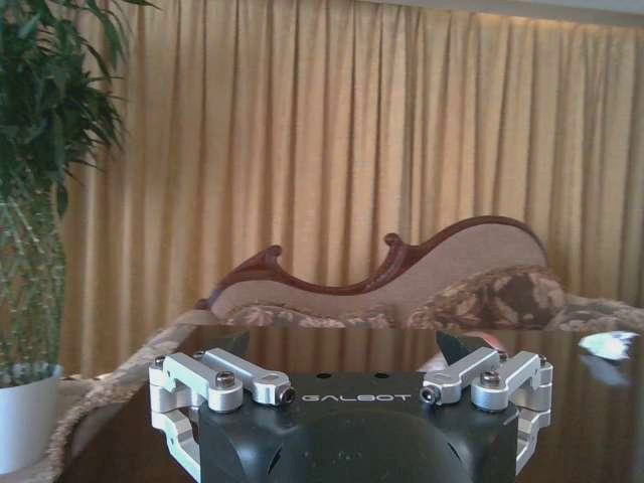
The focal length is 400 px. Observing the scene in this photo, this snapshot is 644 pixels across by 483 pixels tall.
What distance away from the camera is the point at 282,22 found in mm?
2314

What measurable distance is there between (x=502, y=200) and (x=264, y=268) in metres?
1.642

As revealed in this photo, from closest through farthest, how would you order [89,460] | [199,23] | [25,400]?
[89,460], [25,400], [199,23]

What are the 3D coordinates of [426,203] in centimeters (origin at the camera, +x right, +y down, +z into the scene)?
(64.6, -26.5, 247.8)

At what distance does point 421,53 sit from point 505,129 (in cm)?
72.0

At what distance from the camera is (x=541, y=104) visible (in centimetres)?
252.4

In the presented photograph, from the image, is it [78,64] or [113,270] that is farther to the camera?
[113,270]

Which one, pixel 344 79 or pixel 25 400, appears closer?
pixel 25 400

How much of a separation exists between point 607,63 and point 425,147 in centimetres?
137.1

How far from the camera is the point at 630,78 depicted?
257.4 centimetres

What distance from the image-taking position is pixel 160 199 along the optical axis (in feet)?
7.515

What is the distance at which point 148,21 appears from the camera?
2.234 metres

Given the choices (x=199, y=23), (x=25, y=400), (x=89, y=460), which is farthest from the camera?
(x=199, y=23)

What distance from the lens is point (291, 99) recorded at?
2.338 meters

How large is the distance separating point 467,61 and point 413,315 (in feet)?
5.721

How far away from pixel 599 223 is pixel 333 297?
2.003 m

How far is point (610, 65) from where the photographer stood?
2.578 meters

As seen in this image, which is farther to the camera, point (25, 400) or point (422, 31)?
point (422, 31)

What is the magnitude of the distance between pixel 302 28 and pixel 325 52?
0.193 m

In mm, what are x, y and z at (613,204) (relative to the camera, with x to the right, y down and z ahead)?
(1926, -274, 2600)

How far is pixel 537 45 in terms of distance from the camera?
8.242 ft

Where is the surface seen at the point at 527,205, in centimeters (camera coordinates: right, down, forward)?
(132.1, -26.0, 253.9)

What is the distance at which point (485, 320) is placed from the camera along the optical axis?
1.615 metres
